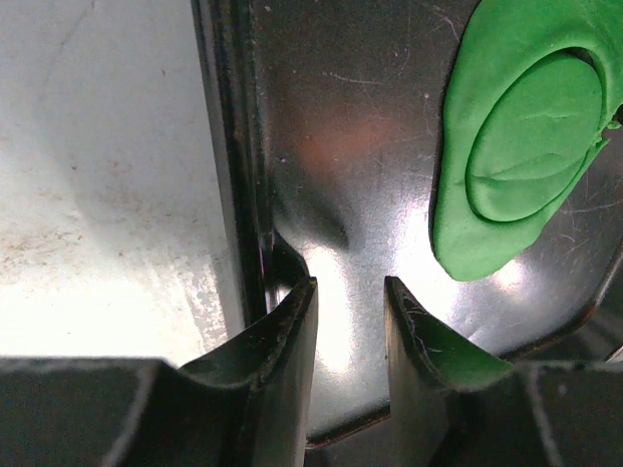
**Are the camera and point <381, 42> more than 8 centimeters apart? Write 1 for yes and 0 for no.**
1

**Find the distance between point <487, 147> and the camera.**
14.0 centimeters.

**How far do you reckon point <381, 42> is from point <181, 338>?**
11.0 centimeters.

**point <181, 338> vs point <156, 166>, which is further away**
Point <181, 338>.

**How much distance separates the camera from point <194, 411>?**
4.5 centimeters.

